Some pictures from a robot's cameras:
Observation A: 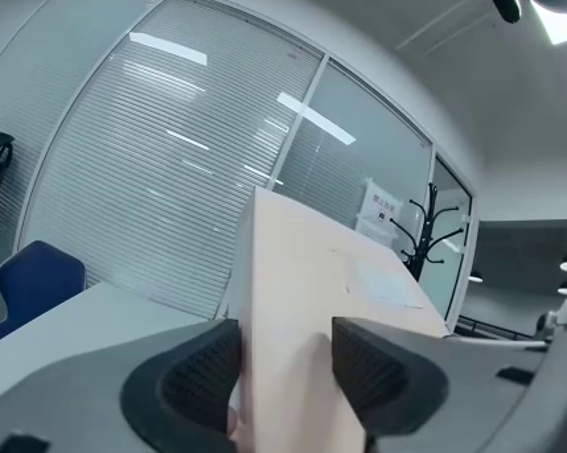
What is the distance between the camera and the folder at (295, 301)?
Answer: Approximately 113 millimeters.
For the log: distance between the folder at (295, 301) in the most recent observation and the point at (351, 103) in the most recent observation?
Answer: Somewhere around 1318 millimeters.
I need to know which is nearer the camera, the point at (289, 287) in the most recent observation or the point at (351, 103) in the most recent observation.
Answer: The point at (289, 287) in the most recent observation, I think.
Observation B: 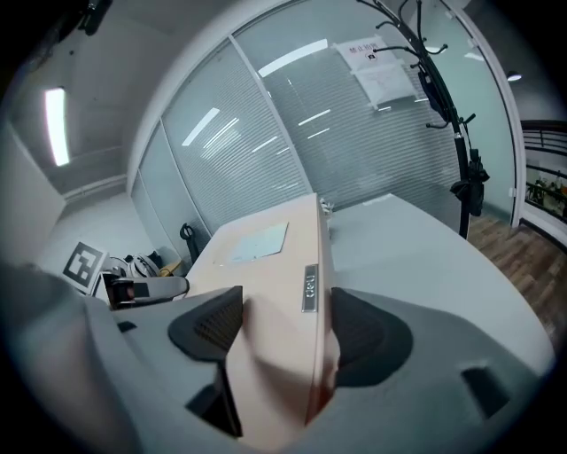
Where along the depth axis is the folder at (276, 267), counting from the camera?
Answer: Somewhere near 111 millimeters.
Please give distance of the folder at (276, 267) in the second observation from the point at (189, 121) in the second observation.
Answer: roughly 1447 millimeters
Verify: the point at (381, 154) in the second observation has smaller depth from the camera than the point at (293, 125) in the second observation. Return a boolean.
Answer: True
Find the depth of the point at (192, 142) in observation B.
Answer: Around 925 millimeters.
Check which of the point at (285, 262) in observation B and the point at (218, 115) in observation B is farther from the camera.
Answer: The point at (218, 115) in observation B is deeper.
